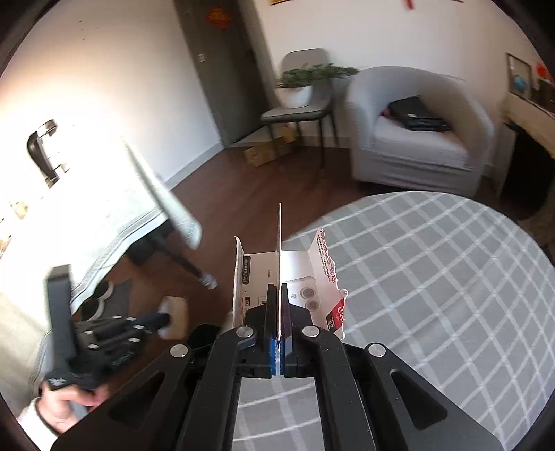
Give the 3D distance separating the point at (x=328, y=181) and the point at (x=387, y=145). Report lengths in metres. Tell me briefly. ~0.495 m
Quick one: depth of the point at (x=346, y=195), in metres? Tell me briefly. 1.103 m.
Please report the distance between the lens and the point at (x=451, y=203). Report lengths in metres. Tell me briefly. The point at (x=451, y=203) sits about 0.235 m away.
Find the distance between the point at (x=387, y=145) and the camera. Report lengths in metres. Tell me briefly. It's about 0.774 m away.
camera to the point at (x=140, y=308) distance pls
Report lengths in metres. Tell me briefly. Its depth is about 0.888 m.
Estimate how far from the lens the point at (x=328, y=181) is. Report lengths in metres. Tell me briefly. The depth is 1.234 m.
